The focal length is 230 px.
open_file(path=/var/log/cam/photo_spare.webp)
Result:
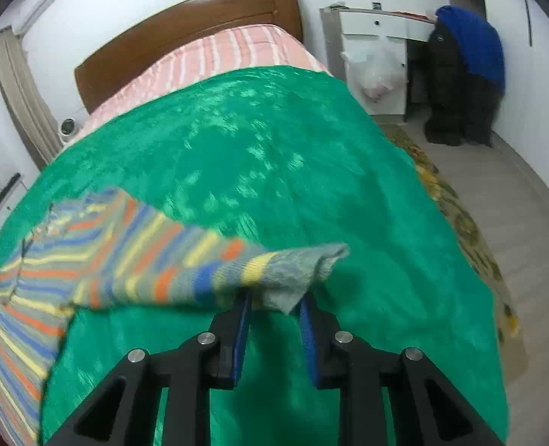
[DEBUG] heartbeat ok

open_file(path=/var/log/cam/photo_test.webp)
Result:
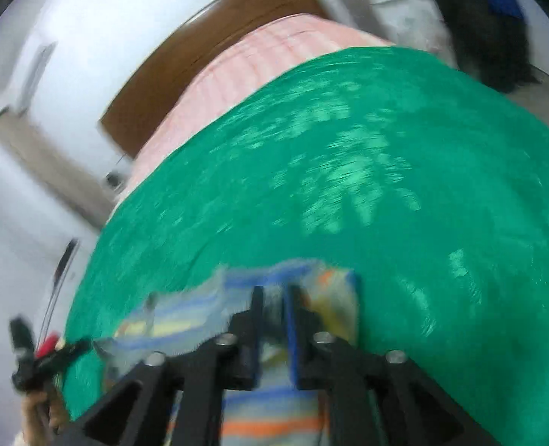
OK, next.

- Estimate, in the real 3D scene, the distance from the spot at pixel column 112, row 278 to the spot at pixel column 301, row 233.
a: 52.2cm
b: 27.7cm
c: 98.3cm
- a
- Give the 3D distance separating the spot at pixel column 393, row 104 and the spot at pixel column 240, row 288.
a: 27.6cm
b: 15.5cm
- a
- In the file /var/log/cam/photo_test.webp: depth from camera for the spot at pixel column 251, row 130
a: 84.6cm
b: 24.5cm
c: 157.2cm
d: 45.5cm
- d
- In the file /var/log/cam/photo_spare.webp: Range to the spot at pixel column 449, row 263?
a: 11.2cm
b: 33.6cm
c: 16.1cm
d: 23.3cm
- c
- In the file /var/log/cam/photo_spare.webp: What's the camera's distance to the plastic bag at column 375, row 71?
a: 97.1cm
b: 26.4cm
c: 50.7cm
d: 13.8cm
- a
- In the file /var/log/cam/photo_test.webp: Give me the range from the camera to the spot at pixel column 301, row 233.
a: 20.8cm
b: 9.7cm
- a
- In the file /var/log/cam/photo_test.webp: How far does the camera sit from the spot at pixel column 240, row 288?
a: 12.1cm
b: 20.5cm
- b
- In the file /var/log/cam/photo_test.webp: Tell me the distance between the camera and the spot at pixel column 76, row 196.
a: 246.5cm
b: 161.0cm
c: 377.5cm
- b
